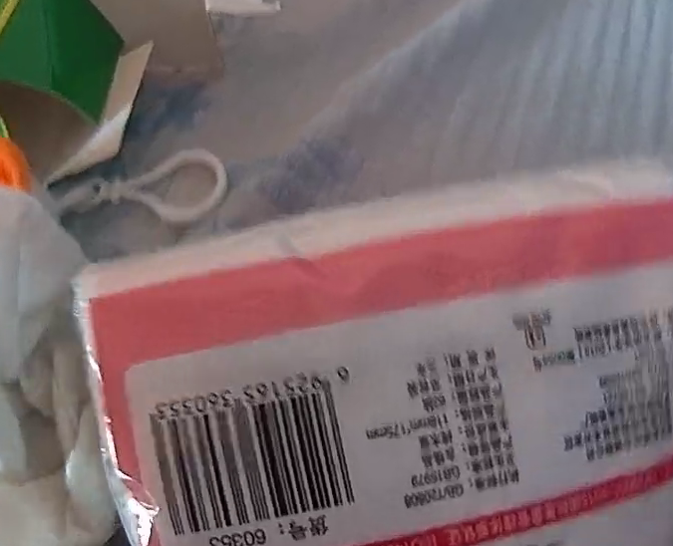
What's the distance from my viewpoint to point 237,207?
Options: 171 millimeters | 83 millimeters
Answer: 171 millimeters
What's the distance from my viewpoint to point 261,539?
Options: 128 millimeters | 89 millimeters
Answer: 89 millimeters
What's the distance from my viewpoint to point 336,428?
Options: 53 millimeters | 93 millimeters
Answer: 93 millimeters
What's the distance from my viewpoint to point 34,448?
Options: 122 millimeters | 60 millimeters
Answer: 122 millimeters
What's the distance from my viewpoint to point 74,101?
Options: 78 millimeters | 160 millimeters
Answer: 160 millimeters
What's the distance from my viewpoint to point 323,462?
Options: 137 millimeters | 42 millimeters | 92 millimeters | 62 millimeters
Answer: 92 millimeters
